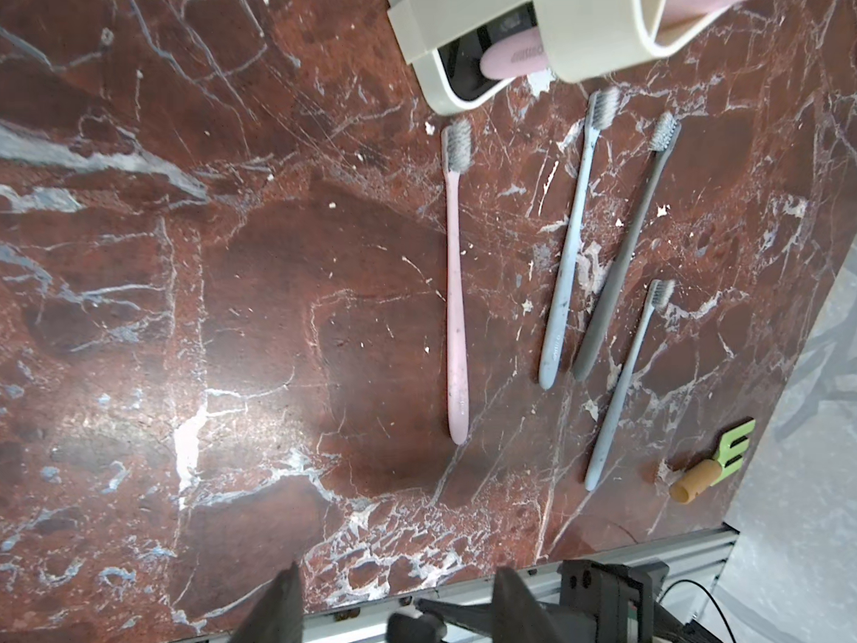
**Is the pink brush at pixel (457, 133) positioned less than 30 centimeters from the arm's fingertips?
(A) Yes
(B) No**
A

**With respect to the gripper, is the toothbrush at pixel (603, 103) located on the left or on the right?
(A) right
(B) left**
A

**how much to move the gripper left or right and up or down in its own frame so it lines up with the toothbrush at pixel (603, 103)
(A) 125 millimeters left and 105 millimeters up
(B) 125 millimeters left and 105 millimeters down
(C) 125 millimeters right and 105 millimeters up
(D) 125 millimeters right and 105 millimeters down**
C

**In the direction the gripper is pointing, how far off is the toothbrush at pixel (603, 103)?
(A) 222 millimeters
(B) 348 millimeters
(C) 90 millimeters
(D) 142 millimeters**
A

